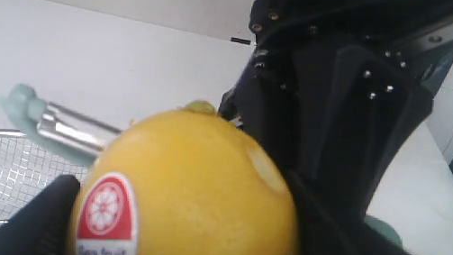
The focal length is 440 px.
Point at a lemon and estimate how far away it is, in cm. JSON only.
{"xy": [187, 224], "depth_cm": 8.4}
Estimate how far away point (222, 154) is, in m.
0.09
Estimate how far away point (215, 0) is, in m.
0.93
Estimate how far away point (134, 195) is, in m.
0.09
